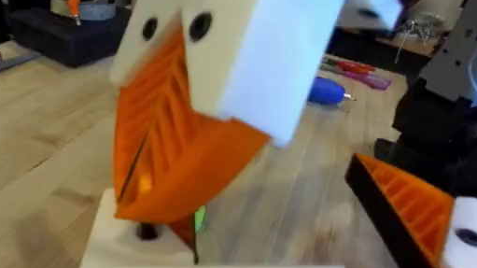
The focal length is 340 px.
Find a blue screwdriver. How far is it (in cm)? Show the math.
Pixel: (329, 93)
Edges: (330, 104), (336, 82)
Span in pixels = √((336 - 330)² + (104 - 82)²) = 23 px
Actual span ≈ 4.2 cm
Distance = focal length × actual span / span in pixels = 340 × 4.2 / 23 = 62.1 cm
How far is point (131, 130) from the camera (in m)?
0.166
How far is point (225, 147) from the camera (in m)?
0.117
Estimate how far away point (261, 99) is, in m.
0.112
